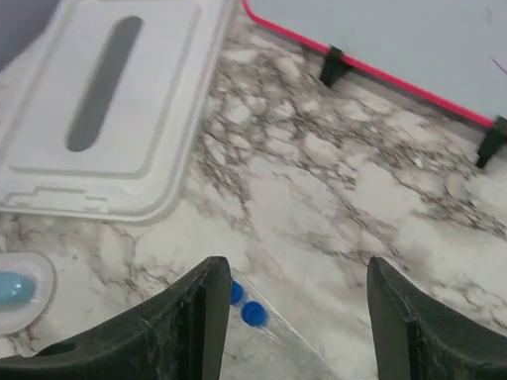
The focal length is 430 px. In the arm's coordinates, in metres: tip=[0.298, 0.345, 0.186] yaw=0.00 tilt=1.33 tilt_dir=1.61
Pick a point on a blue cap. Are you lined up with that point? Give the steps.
Blue cap: pixel (253, 313)
Going straight down, the gripper lands at: (346, 345)
Offset right in the image ≈ -0.043 m
Offset up in the image ≈ 0.006 m
Image right, in the arm's axes = (cos(yaw), sin(yaw)) = (cos(0.00), sin(0.00)) = (1.000, 0.000)
Image up, in the arm's axes = (-sin(yaw), cos(yaw)) = (0.000, 1.000)
Move = offset right × image right + offset up × image up = -0.043 × (1.000, 0.000) + 0.006 × (0.000, 1.000) = (-0.043, 0.006) m
Target = tip + move = (0.298, 0.345) + (-0.043, 0.006) = (0.255, 0.351) m
Length of the move = √((-0.043)² + 0.006²) = 0.043 m
Lined up (within 0.02 m)? 0.043 ≥ 0.02, so no
